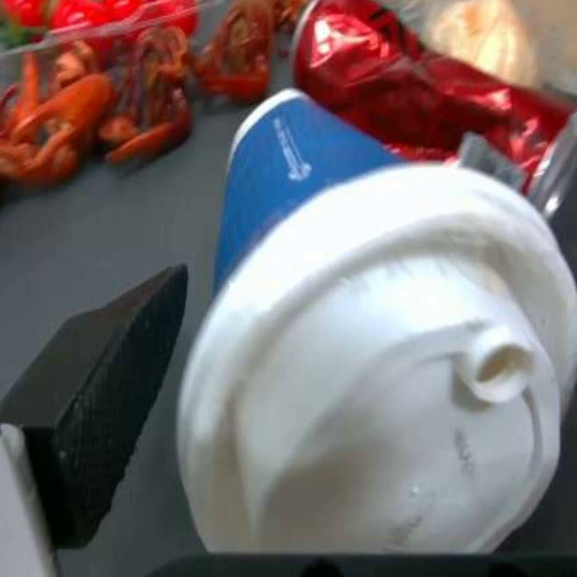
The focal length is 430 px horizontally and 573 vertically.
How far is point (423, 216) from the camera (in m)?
0.087
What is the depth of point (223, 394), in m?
0.089
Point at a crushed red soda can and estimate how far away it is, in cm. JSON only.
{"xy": [418, 99], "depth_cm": 20.8}
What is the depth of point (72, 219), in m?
0.209
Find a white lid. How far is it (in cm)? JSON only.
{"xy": [383, 363], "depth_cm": 8.1}
